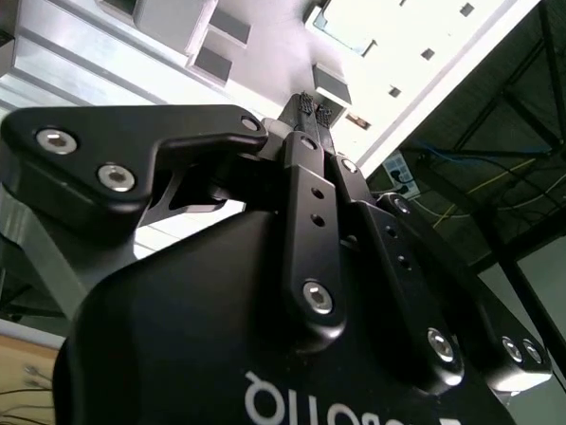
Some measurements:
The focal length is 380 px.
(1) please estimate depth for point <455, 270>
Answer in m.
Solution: 0.111
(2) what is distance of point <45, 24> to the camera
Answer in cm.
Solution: 28.6
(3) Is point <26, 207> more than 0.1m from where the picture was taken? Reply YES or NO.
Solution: NO
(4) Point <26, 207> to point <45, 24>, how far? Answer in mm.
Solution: 292
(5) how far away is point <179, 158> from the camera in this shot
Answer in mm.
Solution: 100
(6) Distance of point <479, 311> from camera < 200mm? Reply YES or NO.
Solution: YES
